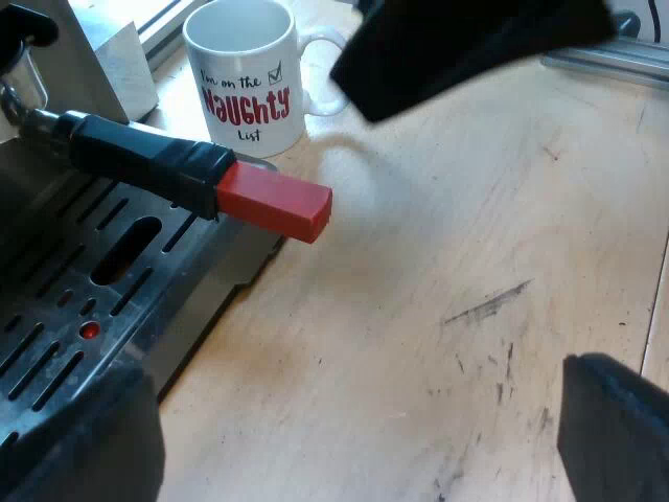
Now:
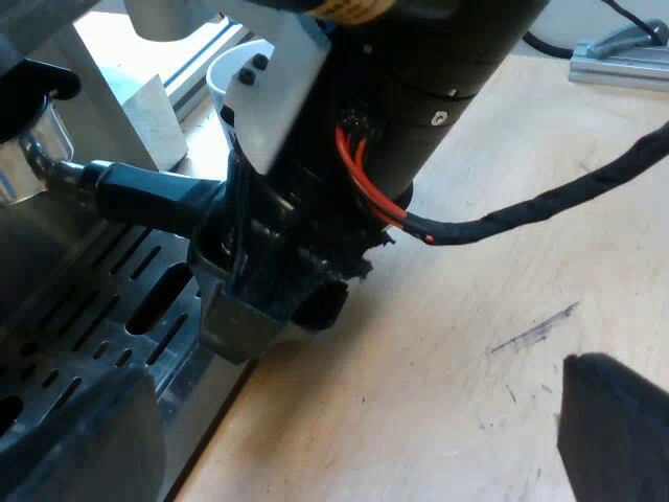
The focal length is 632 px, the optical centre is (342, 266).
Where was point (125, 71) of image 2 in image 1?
[97, 13]
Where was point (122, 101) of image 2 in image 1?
[95, 48]
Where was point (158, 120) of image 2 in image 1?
[130, 69]
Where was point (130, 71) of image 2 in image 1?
[102, 14]
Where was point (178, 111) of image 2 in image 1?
[150, 60]
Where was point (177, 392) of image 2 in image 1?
[139, 344]
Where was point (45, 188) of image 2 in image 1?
[18, 135]
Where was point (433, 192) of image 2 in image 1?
[401, 164]
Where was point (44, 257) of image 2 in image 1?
[10, 202]
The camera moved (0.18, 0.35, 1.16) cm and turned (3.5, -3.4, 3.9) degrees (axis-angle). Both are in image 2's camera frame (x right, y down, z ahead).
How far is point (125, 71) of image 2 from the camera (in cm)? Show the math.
Match in image 1: (97, 13)
Lens distortion: small
Corrected for the turn = (97, 13) rotated by (-3.5, 3.4, -3.9) degrees = (129, 77)
Shift in y = 77 - 71 = 6 px, too small to triangulate
Estimated depth ~ 51.4 cm
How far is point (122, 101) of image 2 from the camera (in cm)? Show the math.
Match in image 1: (95, 48)
Lens distortion: small
Corrected for the turn = (95, 48) rotated by (-3.5, 3.4, -3.9) degrees = (129, 110)
Shift in y = 110 - 101 = 9 px, too small to triangulate
Estimated depth ~ 48.0 cm
